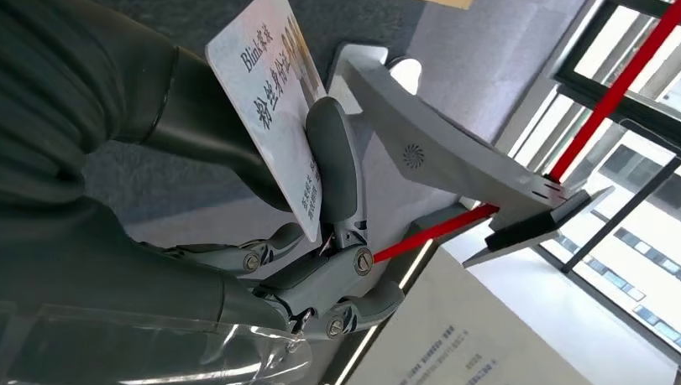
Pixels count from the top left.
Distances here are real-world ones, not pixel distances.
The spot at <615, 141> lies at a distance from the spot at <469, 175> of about 2.64 m.
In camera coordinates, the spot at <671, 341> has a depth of 2.91 m.
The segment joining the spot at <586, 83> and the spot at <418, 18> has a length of 2.13 m.
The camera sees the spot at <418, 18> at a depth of 1.61 m.
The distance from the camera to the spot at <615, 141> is 2.99 m.
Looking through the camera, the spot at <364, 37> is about 1.45 m away.
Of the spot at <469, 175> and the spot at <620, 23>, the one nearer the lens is the spot at <469, 175>.
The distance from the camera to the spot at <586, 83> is 2.95 m.
